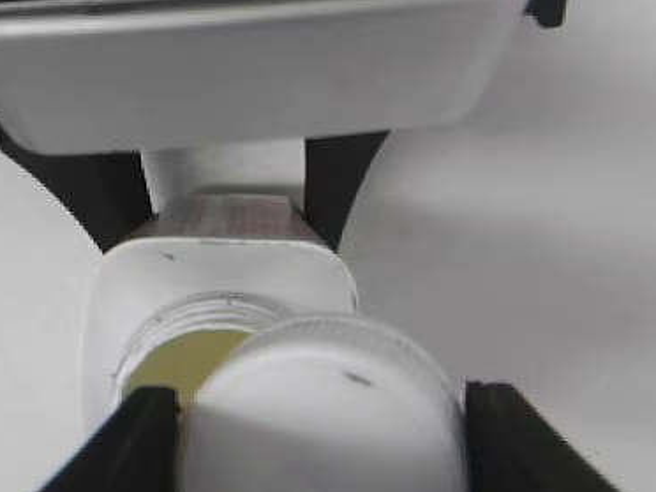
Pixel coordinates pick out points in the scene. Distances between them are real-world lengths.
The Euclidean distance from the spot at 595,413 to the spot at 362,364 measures 197 millimeters.
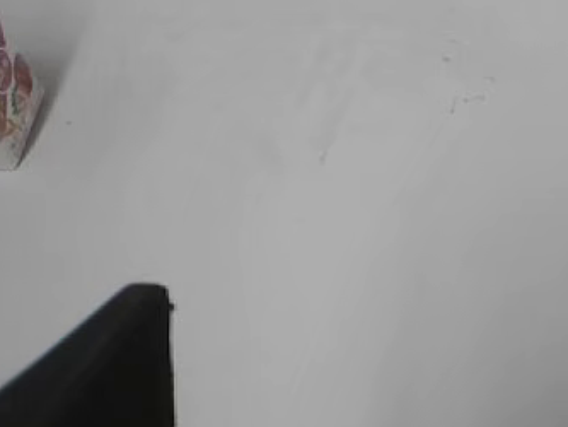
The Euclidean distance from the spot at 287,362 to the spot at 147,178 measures 126 millimeters.
